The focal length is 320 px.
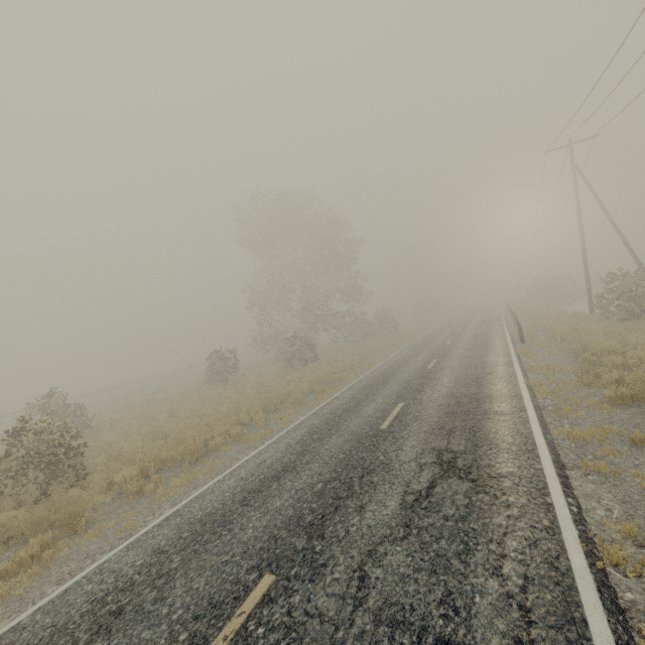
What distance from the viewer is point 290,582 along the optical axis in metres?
4.25

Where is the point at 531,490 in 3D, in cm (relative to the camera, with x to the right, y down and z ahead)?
(340, 273, 525)

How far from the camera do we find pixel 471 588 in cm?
370

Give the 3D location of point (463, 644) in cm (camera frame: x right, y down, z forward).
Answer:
(136, 312, 312)

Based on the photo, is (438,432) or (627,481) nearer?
(627,481)

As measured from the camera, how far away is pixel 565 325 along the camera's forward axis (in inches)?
838

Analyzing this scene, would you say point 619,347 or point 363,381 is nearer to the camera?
point 619,347

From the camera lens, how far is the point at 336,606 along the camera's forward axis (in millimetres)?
3770

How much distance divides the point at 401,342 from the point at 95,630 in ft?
92.2

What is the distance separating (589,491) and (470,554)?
259 cm

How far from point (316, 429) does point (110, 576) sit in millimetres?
5992

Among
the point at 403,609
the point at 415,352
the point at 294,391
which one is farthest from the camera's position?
the point at 415,352

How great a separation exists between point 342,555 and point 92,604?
3.72 m

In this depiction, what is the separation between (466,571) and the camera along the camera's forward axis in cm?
392

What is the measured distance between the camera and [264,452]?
9383 mm

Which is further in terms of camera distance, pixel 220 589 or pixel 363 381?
pixel 363 381

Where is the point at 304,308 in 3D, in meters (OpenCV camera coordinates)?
(-1.79, -1.38, 32.75)

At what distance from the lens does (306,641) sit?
3.42 metres

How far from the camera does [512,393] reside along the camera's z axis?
996 centimetres

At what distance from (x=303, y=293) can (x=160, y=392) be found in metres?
16.4

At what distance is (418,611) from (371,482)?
279 centimetres

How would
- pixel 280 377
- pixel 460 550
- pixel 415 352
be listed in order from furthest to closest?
pixel 280 377 → pixel 415 352 → pixel 460 550

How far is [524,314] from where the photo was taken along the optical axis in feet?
107
